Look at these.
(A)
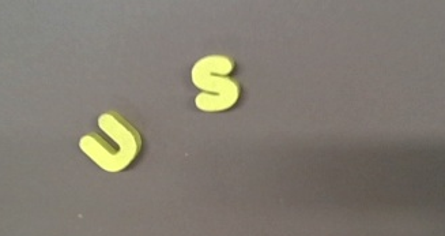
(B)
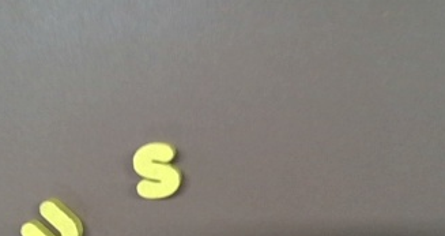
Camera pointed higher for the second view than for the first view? yes
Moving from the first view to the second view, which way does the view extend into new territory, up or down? up
